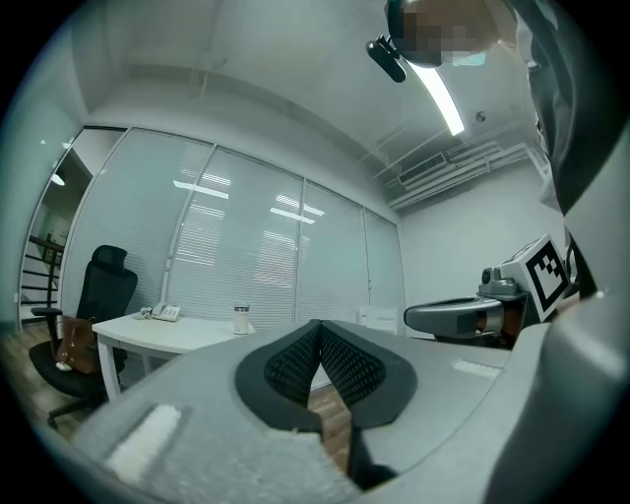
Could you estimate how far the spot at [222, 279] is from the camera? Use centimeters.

108.6 cm

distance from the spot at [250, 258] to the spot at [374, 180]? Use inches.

108.3 in

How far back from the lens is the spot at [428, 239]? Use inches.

94.7 in

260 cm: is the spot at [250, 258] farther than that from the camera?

no

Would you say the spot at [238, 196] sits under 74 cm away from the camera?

no

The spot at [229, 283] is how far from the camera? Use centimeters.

111.1 cm

